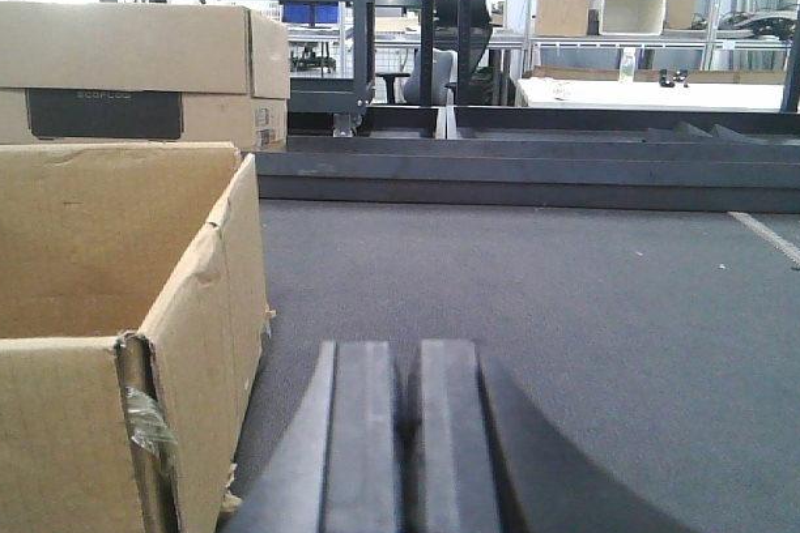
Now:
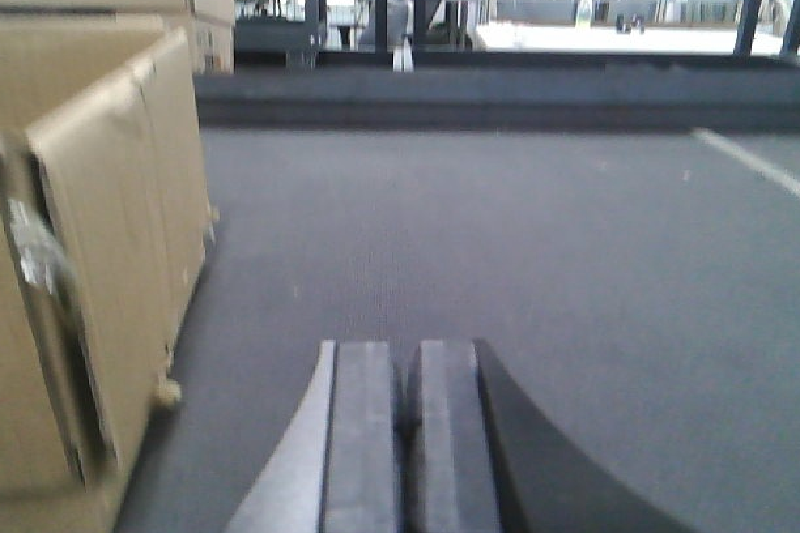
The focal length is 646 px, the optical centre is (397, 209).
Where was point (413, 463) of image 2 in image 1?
on the gripper
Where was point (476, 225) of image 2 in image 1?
[515, 319]
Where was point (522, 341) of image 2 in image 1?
hidden
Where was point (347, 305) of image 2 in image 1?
hidden
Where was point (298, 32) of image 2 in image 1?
[346, 94]
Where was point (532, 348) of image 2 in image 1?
hidden
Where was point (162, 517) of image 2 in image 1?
out of view
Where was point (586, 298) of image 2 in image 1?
[620, 408]
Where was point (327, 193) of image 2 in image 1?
[373, 280]
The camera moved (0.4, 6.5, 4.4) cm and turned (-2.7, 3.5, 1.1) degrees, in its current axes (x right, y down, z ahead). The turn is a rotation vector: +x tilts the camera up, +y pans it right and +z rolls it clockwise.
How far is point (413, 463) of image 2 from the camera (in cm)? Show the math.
Same point in image 1: it moves with the camera, so can't triangulate
Depth ≈ 8.6 cm
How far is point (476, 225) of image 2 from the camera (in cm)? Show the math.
Same point in image 1: (515, 319)
Lens distortion: small
With the camera's turn undone = (515, 319) rotated by (2.7, -3.5, -1.1) degrees = (476, 285)
Parallax in y = 285 - 225 = 60 px
Pixels from centre = 285 - 209 = 76 px
Depth = (focal length · move down - pixels from centre · move ahead) / parallax = (646 · 6.5 - 76 · 4.4) / 60 = (4199 - 334.4) / 60 = 3864.6 / 60 = 64.4 cm
